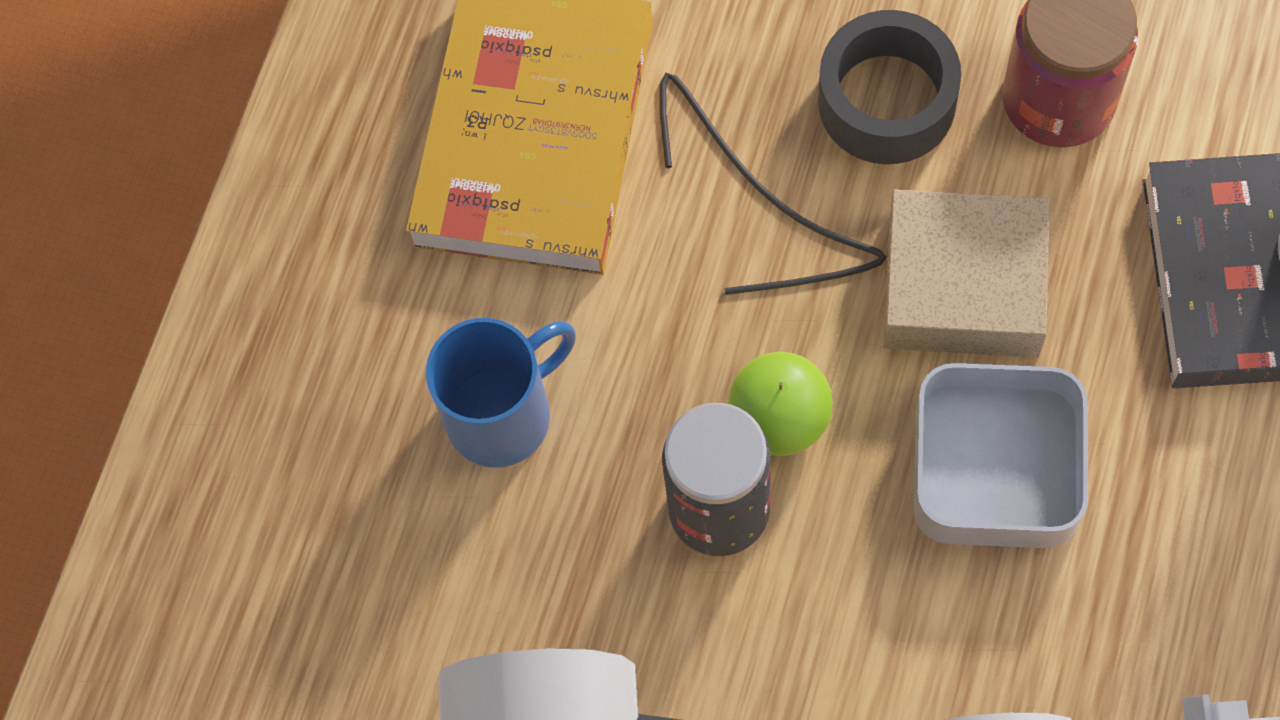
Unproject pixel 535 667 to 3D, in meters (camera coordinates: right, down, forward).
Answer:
(-0.052, 0.152, 1.141)

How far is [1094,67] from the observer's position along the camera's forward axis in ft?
5.209

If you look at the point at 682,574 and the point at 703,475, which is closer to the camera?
the point at 703,475

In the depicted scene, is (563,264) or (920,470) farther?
(563,264)

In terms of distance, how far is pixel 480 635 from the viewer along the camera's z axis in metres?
1.601

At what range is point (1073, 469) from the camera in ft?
5.305

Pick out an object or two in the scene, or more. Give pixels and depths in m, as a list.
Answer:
- mug (491,385): 1.658 m
- box (967,273): 1.622 m

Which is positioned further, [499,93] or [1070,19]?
[499,93]

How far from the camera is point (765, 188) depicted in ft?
5.574

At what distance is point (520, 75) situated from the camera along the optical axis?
5.609 ft

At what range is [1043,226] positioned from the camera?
163.1 cm

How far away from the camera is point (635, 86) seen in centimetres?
170.9

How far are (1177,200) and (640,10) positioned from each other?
417 mm

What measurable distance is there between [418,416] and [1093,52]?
0.538 m

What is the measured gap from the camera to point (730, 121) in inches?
67.85

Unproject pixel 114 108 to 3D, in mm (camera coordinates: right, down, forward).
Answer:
(-628, -301, 2762)

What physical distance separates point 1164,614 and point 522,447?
457mm

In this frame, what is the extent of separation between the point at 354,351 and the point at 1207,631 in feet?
2.074
